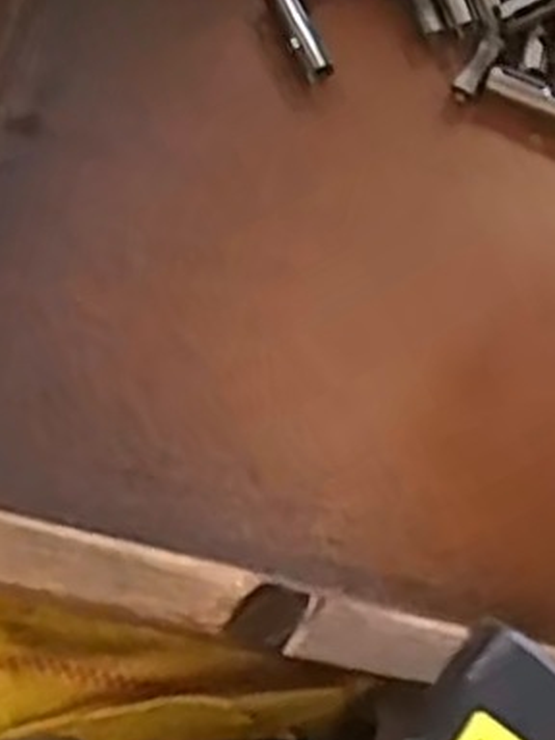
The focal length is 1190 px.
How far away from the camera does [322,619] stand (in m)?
0.319

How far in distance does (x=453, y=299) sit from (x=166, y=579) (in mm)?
161

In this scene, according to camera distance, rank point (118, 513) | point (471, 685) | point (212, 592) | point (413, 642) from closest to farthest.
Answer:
point (471, 685)
point (212, 592)
point (413, 642)
point (118, 513)

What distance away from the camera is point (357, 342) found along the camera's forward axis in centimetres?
39.9

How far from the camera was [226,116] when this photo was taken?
0.414 m

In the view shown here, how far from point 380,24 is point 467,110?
44 millimetres

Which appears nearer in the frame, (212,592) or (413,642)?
(212,592)

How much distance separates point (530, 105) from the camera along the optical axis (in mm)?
403

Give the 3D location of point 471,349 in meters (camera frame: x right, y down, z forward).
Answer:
(0.066, -0.007, 0.399)

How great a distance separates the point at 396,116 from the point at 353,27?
0.036 meters

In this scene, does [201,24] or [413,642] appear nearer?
[413,642]

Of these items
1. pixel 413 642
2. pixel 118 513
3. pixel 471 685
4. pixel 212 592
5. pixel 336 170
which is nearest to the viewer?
pixel 471 685

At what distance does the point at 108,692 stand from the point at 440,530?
11.3cm

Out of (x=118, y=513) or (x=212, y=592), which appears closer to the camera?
(x=212, y=592)

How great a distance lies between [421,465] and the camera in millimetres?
388

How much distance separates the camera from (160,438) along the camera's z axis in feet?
1.263

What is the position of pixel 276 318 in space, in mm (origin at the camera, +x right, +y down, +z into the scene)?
(0, -18, 399)

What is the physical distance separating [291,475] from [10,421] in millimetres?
90

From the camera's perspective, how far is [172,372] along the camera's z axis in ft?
1.284

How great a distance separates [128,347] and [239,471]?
0.055m

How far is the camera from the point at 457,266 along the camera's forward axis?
1.326ft

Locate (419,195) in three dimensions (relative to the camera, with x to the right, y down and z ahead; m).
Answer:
(0.049, -0.061, 0.407)

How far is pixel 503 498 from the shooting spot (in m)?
0.384
